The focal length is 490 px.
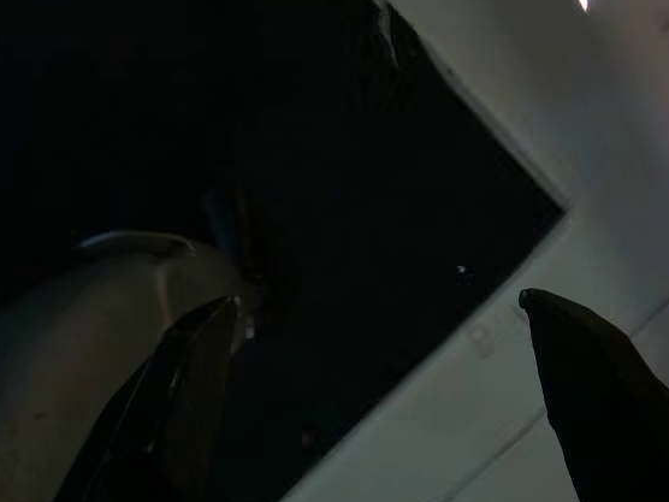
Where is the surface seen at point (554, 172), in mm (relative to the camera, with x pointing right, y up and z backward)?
(274, 98, -602)

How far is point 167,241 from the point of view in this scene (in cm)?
32.9

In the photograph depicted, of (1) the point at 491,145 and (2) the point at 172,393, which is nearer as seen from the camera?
(2) the point at 172,393

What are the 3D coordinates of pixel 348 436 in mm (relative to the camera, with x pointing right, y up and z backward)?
(18, -250, -661)

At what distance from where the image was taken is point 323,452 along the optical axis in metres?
0.671

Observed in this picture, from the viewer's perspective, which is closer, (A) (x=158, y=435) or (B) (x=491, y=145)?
(A) (x=158, y=435)

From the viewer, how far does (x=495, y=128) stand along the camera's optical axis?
585 mm

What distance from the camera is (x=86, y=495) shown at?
6.4 centimetres

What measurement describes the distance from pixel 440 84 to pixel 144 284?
0.449 m

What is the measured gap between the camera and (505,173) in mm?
604

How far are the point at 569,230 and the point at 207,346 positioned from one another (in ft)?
2.043

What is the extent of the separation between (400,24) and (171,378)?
1.832 ft

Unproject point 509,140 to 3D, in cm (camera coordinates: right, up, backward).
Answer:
(21.3, 13.5, -58.9)

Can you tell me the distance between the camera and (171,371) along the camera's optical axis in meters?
0.081

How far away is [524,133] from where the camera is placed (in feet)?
1.922

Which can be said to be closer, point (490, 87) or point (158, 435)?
point (158, 435)

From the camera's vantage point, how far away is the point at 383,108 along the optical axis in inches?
22.32

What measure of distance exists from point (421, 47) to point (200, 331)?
54.9cm

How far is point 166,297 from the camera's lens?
0.814ft

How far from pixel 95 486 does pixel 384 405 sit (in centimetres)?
61.9
